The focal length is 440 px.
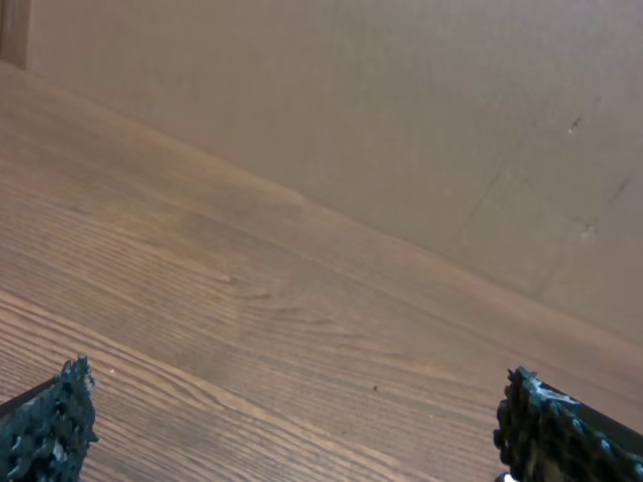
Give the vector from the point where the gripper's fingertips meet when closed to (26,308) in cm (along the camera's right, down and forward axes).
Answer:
(-19.5, 1.2, 18.9)

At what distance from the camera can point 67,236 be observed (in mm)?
359

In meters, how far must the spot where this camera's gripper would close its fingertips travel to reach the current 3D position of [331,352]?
0.28

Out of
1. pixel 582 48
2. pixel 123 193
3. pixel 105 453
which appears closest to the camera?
pixel 105 453

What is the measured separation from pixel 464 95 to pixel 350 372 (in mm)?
374

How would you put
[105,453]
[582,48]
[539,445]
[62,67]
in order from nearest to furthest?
[539,445], [105,453], [582,48], [62,67]

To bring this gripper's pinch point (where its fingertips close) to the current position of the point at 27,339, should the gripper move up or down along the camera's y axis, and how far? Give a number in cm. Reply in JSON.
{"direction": "down", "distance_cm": 2.9}

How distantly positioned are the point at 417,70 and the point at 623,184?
0.986ft

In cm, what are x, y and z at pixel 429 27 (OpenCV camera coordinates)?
(12.6, -25.2, 51.6)

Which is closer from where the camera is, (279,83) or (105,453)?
(105,453)

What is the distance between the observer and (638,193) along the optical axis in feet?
1.86

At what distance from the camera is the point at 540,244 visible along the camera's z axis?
2.009ft

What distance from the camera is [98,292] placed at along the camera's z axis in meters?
0.32

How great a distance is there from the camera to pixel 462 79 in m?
0.54

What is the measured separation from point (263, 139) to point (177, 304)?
31.8 cm

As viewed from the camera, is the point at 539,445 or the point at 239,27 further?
the point at 239,27

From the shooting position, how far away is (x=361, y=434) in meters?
0.31

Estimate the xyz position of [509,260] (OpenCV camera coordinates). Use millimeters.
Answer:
(266, 28, 629)

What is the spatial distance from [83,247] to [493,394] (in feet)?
1.28

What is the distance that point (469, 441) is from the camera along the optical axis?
349mm

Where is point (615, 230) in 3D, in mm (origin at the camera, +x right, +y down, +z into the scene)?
(391, -13, 592)

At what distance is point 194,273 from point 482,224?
407mm

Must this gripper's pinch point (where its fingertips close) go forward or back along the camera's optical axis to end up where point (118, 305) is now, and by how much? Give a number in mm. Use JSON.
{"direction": "forward", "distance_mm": 224}

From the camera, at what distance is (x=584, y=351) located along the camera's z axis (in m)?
0.56

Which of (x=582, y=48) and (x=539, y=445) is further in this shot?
(x=582, y=48)

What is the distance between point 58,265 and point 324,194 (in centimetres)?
36.9

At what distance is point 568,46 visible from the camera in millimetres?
507
